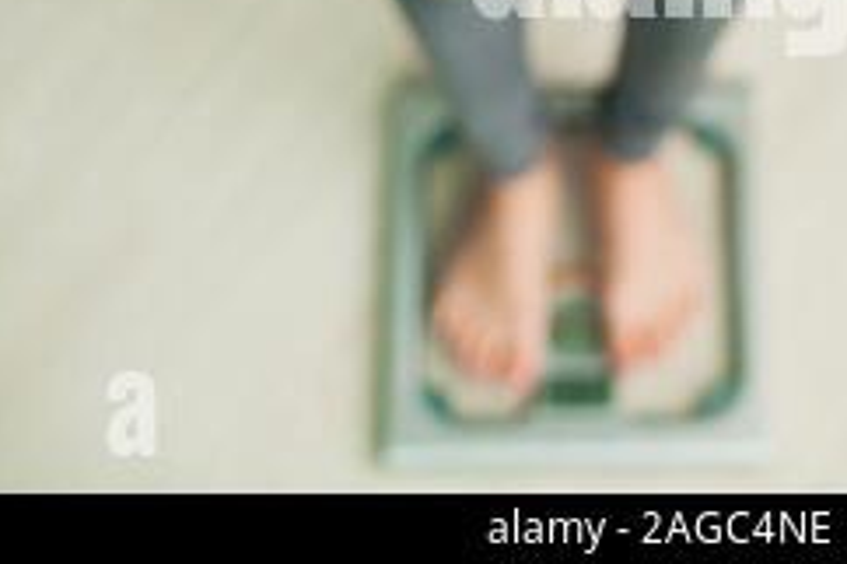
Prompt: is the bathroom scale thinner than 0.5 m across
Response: yes

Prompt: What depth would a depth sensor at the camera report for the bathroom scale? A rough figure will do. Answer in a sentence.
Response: Its depth is about 1.8 m.

